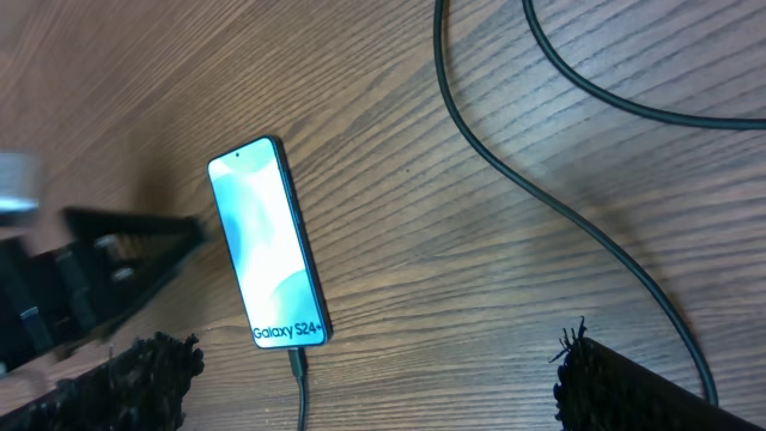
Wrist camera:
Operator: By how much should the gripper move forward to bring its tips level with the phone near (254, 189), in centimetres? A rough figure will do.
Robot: 20
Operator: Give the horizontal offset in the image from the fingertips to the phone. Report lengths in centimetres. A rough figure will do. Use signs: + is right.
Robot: -10
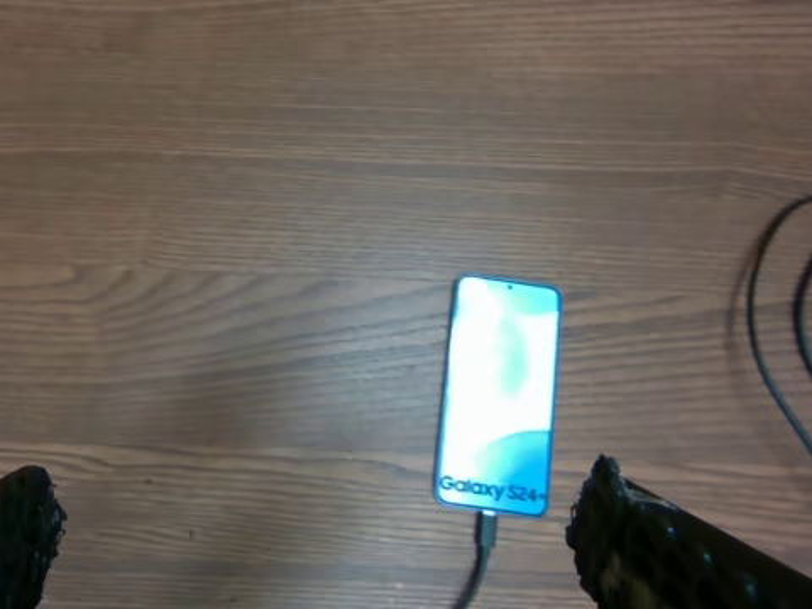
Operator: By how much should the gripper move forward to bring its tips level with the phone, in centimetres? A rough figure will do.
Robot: 23
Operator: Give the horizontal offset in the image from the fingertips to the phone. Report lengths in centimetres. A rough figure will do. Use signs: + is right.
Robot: 12
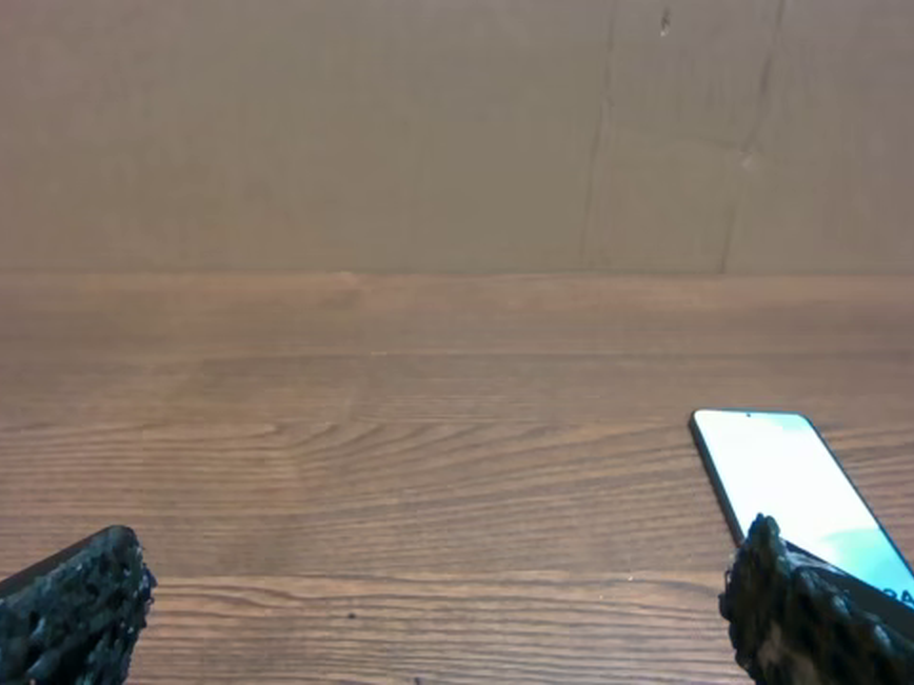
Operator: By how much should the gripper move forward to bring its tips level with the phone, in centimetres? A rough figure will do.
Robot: 22
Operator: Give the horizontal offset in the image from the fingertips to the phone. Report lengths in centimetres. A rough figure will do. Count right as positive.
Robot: 19
